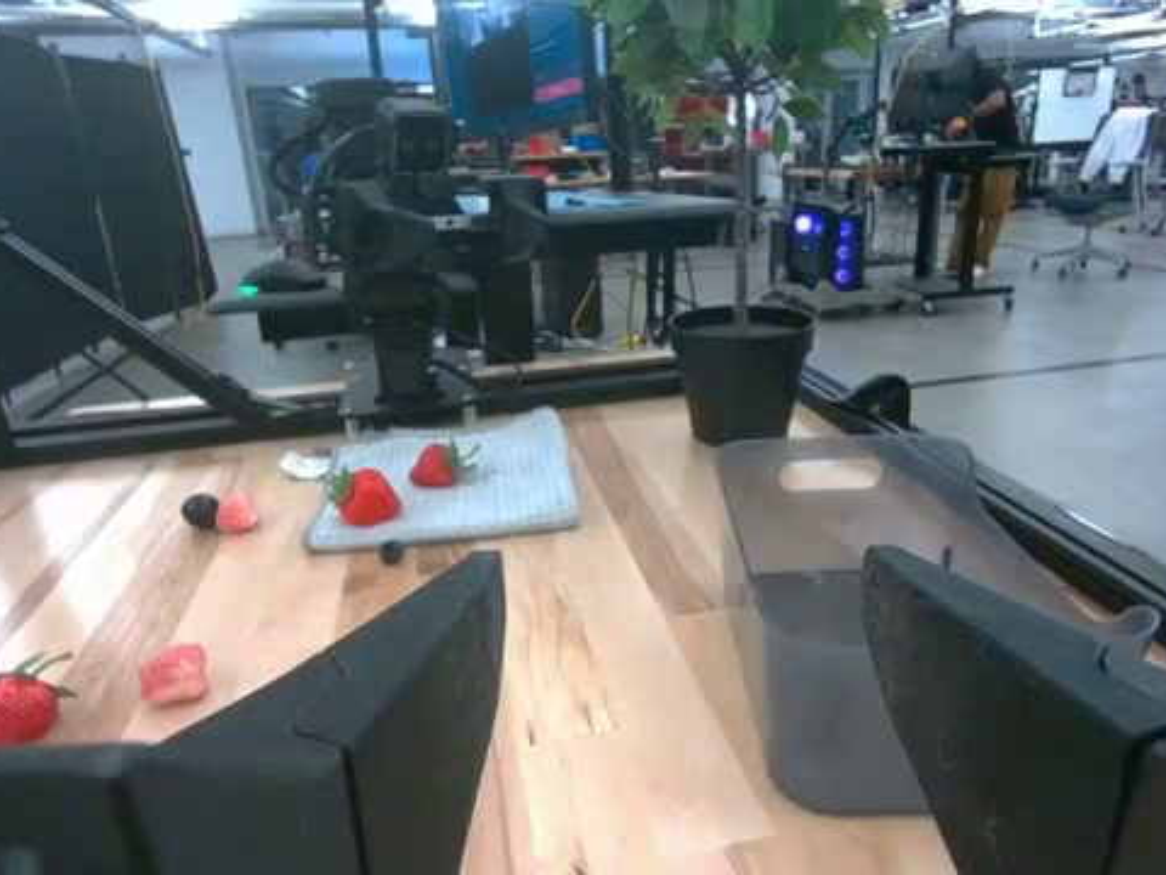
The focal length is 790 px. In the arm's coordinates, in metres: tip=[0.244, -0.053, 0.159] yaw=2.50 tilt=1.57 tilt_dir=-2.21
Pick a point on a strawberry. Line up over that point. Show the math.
Strawberry: at (10, 708)
Where the gripper would land: below the picture
Offset right in the picture ≈ -0.271 m
Offset up in the picture ≈ 0.184 m
Picture right, in the arm's axes = (cos(yaw), sin(yaw)) = (cos(2.50), sin(2.50)) = (-0.801, 0.598)
Picture up, in the arm's axes = (-sin(yaw), cos(yaw)) = (-0.598, -0.801)
Move = offset right * picture right + offset up * picture up = -0.271 * (-0.801, 0.598) + 0.184 * (-0.598, -0.801) = (0.107, -0.309) m
New position = tip + move = (0.244, -0.053) + (0.107, -0.309) = (0.351, -0.362) m
Length of the move = sqrt(0.107^2 + (-0.309)^2) = 0.327 m
Lined up already (within 0.02 m)? 0.327 >= 0.02, so no
